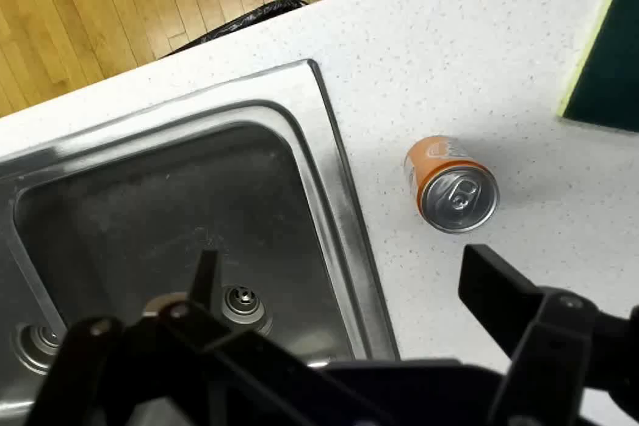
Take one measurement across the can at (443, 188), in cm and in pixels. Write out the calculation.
Real span ≈ 5.3 cm
Opposite edges: (420, 212), (473, 159)
Span in pixels = √((473 - 420)² + (212 - 159)²) = 75 px
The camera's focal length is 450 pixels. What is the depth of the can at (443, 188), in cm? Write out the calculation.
Distance from the camera = focal length × real span / span in pixels = 450 × 5.3 / 75 = 31.8 cm
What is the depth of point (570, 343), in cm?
8.9
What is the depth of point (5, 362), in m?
0.831
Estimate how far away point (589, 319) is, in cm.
10.5
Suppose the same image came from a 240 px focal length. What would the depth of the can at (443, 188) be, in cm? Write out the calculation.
Distance from the camera = focal length × real span / span in pixels = 240 × 5.3 / 75 = 17.0 cm
